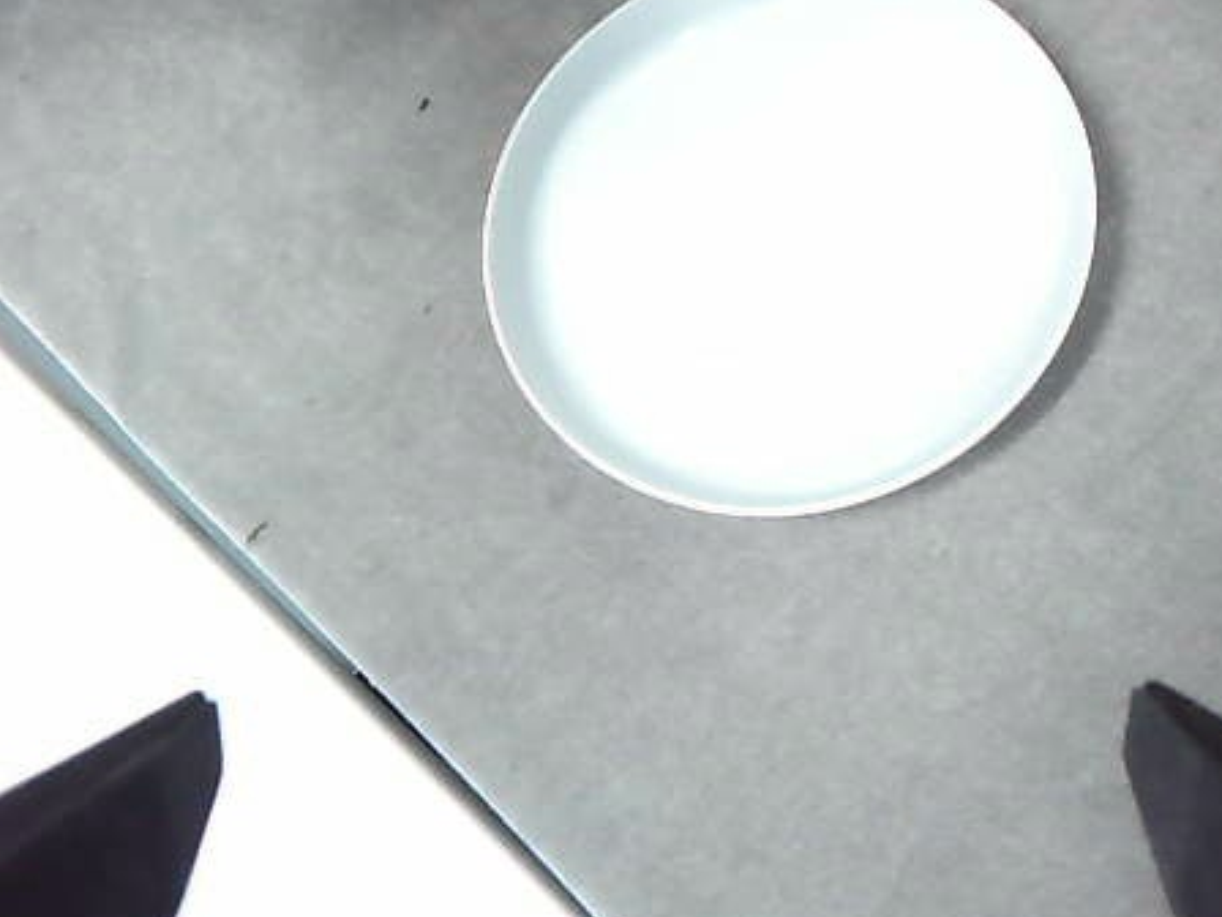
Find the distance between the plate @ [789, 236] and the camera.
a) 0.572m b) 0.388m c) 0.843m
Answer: b) 0.388m
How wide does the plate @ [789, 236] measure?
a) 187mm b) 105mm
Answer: a) 187mm
